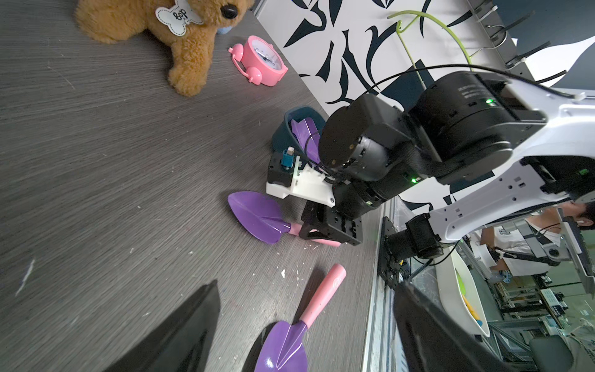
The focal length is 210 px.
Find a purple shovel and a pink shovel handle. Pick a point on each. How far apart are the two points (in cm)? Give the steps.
Purple shovel: pixel (257, 211), depth ≈ 30.7 cm
Pink shovel handle: pixel (327, 288), depth ≈ 31.4 cm
Gap in the image plane ≈ 15.2 cm
Depth gap = 31.4 - 30.7 = 0.7 cm
Total distance = √(gap in the image plane² + depth gap²) = √(15.2² + 0.7²) = 15.2 cm
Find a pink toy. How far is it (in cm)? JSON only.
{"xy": [263, 64], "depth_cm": 46.9}
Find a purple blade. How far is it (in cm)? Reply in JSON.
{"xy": [282, 355], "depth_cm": 24.8}
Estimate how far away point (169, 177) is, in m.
0.257
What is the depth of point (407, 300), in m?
0.080
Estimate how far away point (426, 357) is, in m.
0.069
